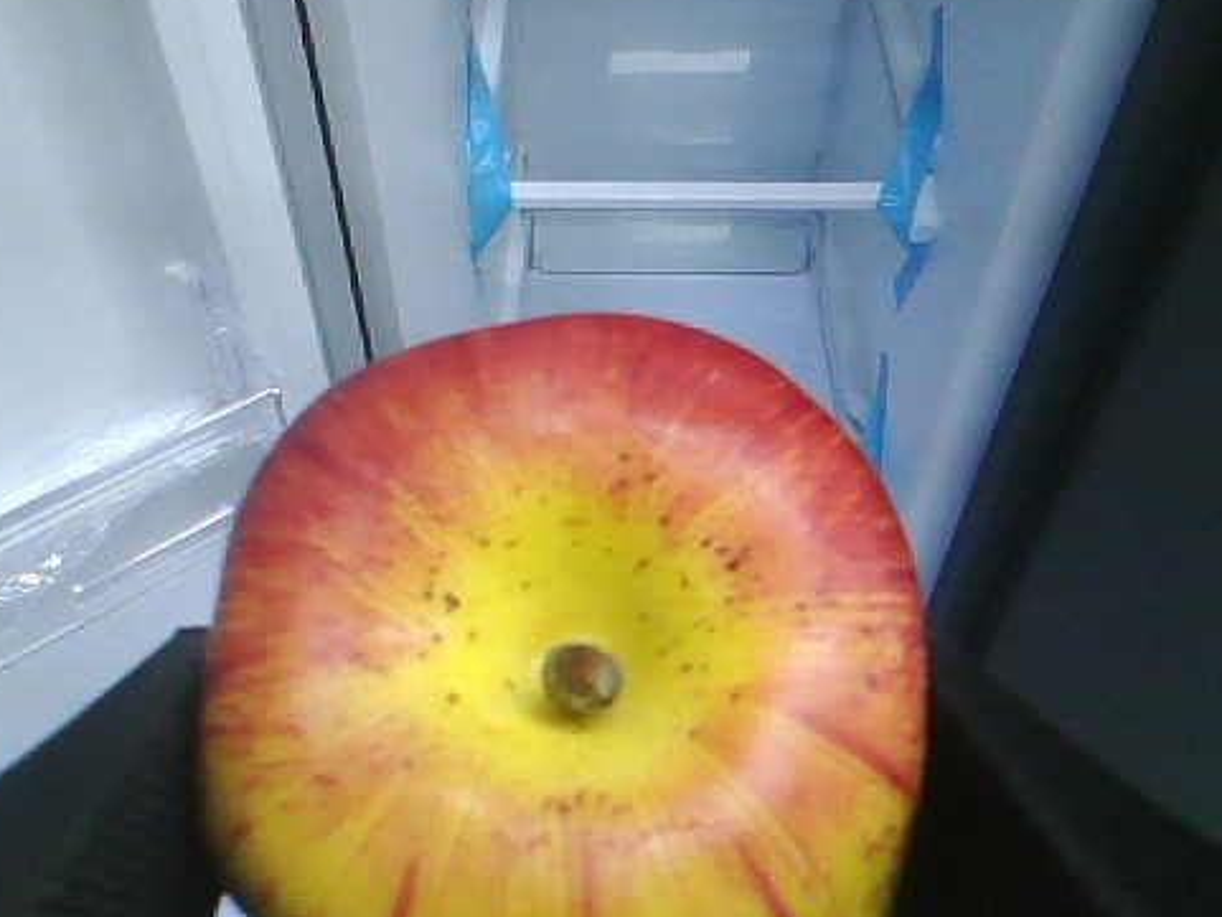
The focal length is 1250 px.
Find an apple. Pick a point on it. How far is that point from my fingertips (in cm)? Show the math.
Where the fingertips would meet: pixel (569, 722), depth ≈ 12.0 cm
Apple: pixel (567, 679), depth ≈ 9.4 cm
Ahead = object depth - fingertip depth = 9.4 - 12.0 = -2.6 cm
Right of the fingertips ≈ 0.0 cm
Down from the fingertips ≈ -1.0 cm
Straight-line distance = sqrt(ahead^2 + right^2 + down^2) = sqrt((-2.6)^2 + 0.0^2 + (-1.0)^2) = 2.8 cm
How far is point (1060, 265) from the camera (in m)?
0.637
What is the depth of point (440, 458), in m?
0.103
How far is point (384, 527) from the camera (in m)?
0.100
